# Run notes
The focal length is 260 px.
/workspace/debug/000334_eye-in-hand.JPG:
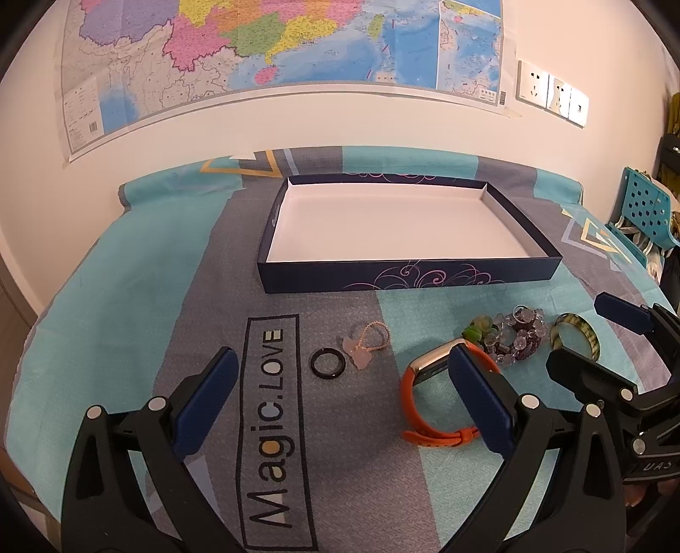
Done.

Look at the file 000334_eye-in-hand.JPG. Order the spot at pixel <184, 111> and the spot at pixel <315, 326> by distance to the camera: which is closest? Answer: the spot at pixel <315, 326>
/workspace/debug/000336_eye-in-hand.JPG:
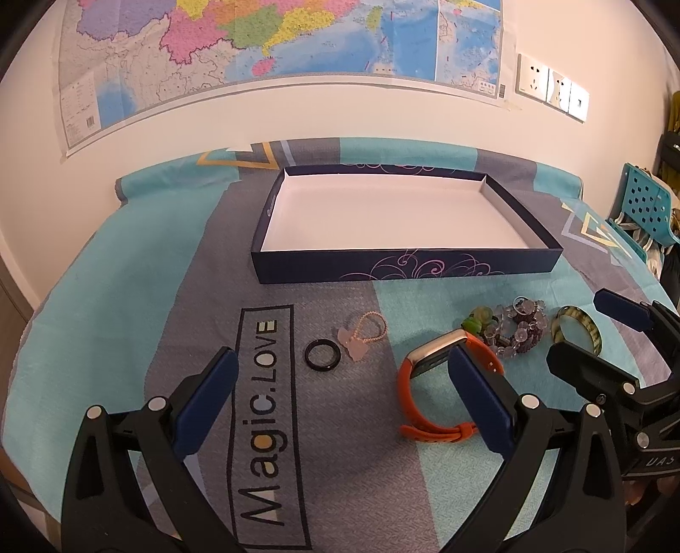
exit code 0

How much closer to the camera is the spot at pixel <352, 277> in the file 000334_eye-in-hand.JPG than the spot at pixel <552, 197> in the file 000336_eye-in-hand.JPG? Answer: 17.0 centimetres
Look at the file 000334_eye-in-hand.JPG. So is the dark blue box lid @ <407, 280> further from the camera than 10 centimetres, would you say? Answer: yes
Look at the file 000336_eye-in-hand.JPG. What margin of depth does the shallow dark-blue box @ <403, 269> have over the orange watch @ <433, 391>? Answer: around 6.1 centimetres
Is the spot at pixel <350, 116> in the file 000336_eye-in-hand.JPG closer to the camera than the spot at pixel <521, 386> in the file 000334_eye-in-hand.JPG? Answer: no
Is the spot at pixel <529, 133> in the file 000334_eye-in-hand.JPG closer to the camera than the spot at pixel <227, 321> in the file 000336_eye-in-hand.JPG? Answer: no
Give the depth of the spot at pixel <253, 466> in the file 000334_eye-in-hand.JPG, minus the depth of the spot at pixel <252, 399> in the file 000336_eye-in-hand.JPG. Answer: -2.5 centimetres
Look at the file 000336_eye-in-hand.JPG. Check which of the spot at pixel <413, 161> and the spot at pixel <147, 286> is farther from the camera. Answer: the spot at pixel <413, 161>
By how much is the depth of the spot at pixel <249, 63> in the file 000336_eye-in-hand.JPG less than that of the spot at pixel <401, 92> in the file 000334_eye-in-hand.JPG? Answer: 5.6 centimetres
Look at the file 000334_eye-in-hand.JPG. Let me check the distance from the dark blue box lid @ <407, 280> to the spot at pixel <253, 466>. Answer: around 17.1 centimetres
